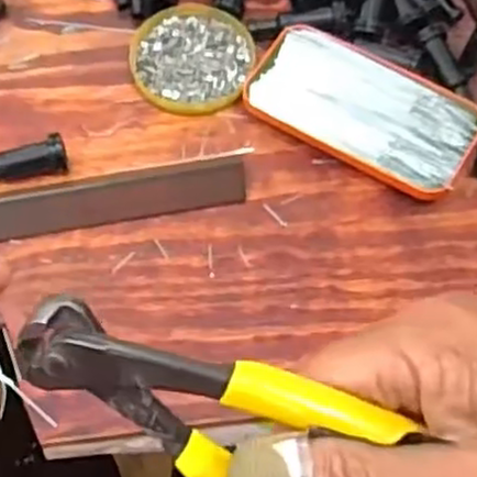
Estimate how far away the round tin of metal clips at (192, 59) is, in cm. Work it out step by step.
Opposite edges: (128, 59), (256, 59)
Physical size ≈ 8.7 cm
Apparent size = 256 - 128 = 128 px
Focal length ≈ 790 px
Distance from the camera = focal length · physical size / apparent size = 790 · 8.7 / 128 = 53.7 cm
